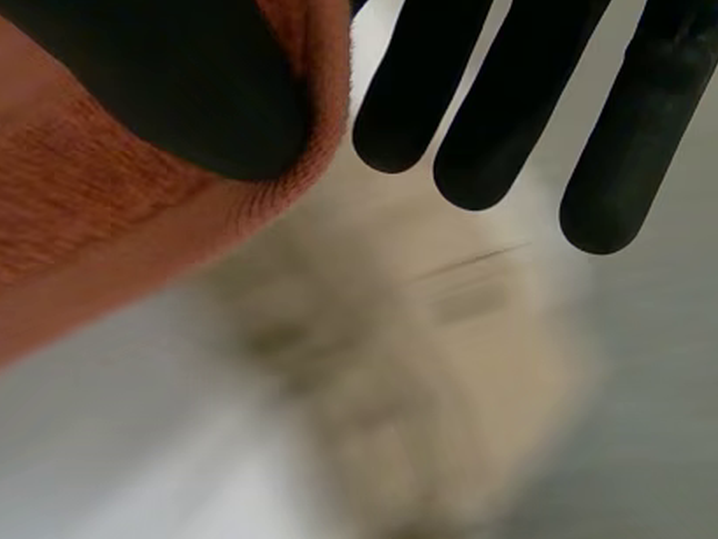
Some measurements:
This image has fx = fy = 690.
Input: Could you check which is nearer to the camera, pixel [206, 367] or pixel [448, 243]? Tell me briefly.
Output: Of pixel [206, 367] and pixel [448, 243], the shallower in depth is pixel [206, 367].
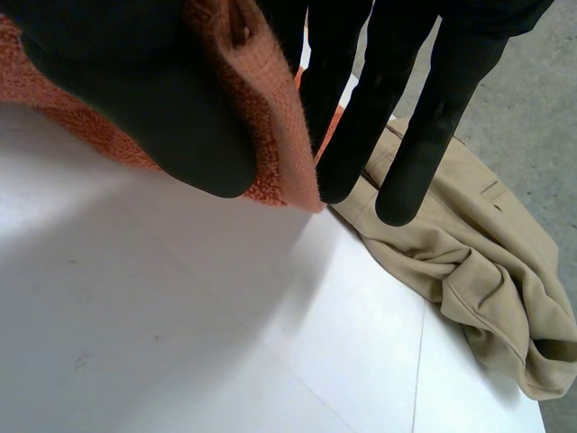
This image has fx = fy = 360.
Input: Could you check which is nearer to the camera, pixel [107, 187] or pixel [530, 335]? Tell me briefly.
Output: Of pixel [107, 187] and pixel [530, 335], the shallower in depth is pixel [107, 187].
